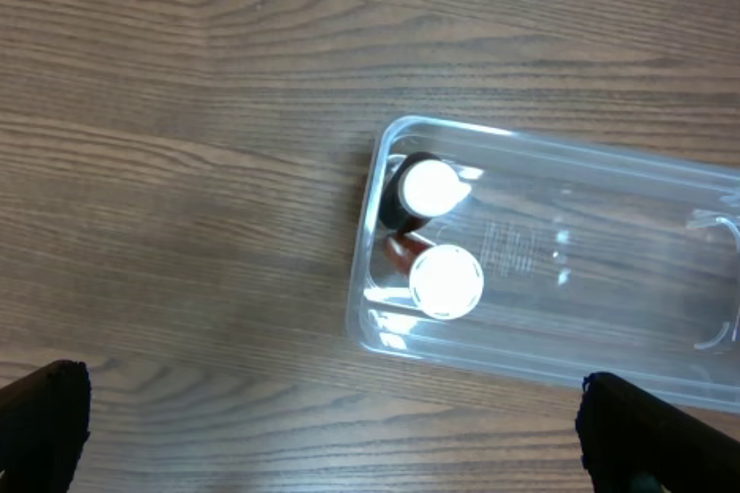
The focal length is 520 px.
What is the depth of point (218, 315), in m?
0.370
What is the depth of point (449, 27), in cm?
37.6
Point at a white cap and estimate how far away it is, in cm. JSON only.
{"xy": [445, 278], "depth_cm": 23.5}
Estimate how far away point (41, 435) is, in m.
0.081
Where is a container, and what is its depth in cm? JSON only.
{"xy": [655, 256], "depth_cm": 38.7}
